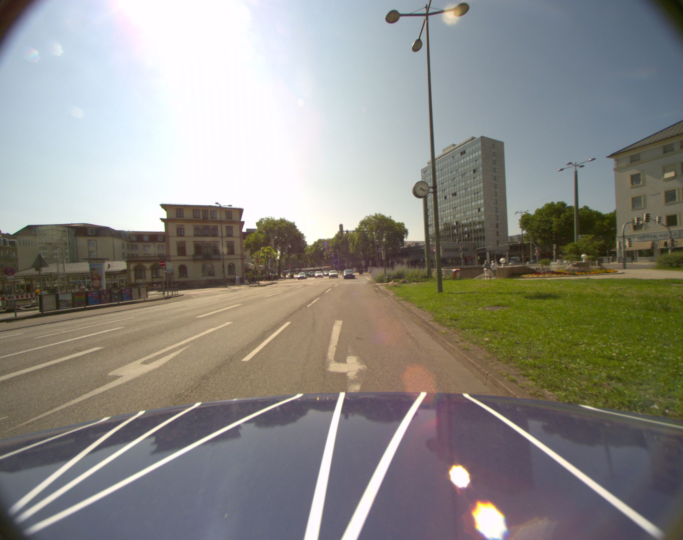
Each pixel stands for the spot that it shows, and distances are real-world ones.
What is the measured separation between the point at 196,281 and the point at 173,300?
31403 millimetres

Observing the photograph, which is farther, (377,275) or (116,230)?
(116,230)

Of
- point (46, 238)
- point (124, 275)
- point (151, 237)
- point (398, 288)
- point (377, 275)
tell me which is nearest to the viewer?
point (398, 288)

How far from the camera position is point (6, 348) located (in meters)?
6.25

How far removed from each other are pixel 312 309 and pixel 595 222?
10916 centimetres

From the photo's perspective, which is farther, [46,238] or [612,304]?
[46,238]

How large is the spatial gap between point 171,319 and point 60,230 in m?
81.4

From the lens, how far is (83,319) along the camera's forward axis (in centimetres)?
1106

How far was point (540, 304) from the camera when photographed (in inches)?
268

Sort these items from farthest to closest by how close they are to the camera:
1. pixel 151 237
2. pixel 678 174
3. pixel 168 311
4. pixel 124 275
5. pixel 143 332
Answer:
1. pixel 151 237
2. pixel 124 275
3. pixel 678 174
4. pixel 168 311
5. pixel 143 332

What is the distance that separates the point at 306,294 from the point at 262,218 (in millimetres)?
68828

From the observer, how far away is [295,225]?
7459 centimetres

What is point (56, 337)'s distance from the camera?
7271 mm

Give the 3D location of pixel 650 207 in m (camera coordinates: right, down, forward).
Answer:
(48.42, -10.23, 37.78)

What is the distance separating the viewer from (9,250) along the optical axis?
75.1 meters

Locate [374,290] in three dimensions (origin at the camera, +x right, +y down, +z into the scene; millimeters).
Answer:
(2265, 1304, 17407)

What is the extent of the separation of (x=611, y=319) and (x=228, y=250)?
54.2m

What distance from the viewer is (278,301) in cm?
1281

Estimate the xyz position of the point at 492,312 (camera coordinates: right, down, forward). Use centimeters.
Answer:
(423, 112, 677)

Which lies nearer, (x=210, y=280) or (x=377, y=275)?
(x=377, y=275)

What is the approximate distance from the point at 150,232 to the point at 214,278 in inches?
1976

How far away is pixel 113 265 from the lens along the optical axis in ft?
159

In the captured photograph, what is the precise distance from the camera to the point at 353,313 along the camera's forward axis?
8.79 meters
